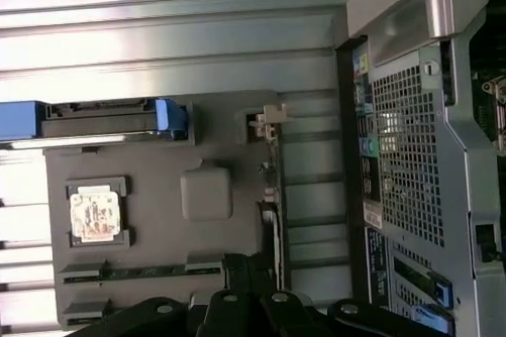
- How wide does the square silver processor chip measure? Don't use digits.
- four centimetres
